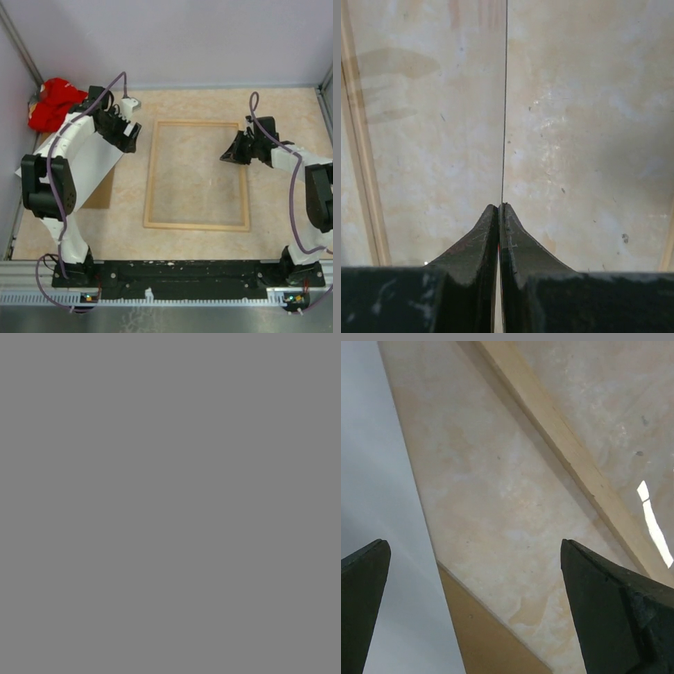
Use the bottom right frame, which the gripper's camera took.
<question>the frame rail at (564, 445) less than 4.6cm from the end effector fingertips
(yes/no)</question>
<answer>No.</answer>
